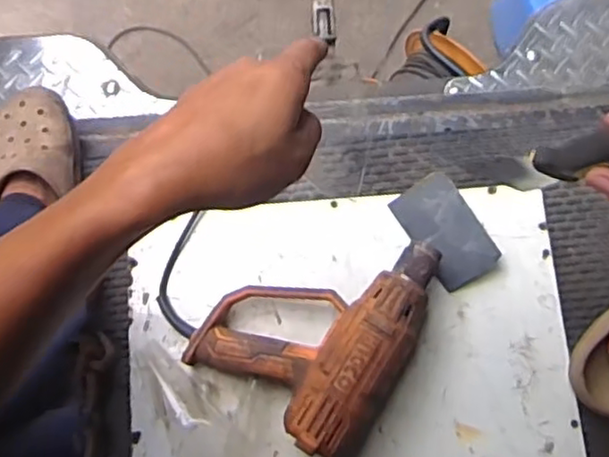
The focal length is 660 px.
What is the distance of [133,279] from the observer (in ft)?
2.38

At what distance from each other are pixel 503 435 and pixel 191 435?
0.32m

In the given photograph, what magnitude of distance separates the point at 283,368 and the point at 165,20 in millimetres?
1377

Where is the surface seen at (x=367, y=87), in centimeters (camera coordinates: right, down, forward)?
(9.4, -21.0, 98.1)

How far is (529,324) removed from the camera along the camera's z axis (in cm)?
71.1

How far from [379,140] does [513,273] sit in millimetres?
209

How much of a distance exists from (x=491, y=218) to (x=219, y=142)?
19.82 inches

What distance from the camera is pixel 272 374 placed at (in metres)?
0.67

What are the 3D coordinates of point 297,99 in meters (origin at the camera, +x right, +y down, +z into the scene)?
(-0.003, -0.062, 0.316)

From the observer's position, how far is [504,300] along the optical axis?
714 mm

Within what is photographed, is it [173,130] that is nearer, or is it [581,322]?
[173,130]

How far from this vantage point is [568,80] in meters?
0.92

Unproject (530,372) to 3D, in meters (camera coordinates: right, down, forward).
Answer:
(0.237, 0.151, 0.702)

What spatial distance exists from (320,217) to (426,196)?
118 millimetres

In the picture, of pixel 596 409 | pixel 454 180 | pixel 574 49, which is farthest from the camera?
pixel 574 49

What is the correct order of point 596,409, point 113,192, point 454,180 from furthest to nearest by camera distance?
point 454,180 > point 596,409 > point 113,192

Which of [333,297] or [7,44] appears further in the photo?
[7,44]

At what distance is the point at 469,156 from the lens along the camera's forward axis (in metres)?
0.75

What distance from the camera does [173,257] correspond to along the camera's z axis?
73.0 cm

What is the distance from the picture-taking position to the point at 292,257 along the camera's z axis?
73.4 centimetres

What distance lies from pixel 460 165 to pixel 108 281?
0.41 m

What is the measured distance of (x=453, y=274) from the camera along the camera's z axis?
0.72 m

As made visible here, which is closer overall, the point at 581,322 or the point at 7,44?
the point at 581,322
